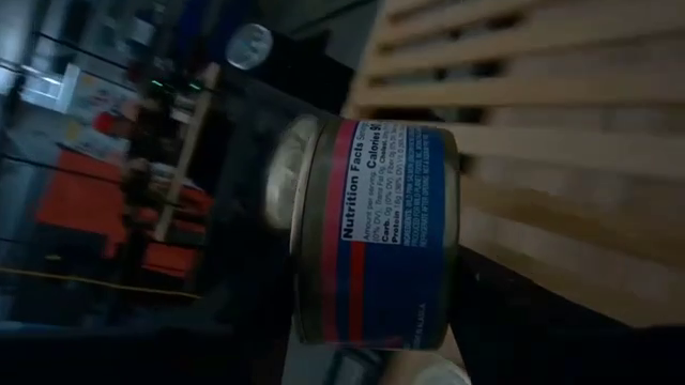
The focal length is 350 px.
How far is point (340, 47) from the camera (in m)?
2.477
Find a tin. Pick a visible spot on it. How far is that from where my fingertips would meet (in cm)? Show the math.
Where the fingertips would meet: pixel (377, 256), depth ≈ 11.0 cm
Tin: pixel (362, 181), depth ≈ 9.1 cm
Forward = object depth − fingertip depth = 9.1 − 11.0 = -1.9 cm
Right of the fingertips ≈ -0.6 cm
Down from the fingertips ≈ -2.3 cm
Straight-line distance = √(forward² + right² + down²) = √((-1.9)² + (-0.6)² + (-2.3)²) = 3.0 cm
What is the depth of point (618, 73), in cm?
14.8
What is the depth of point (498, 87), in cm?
18.7
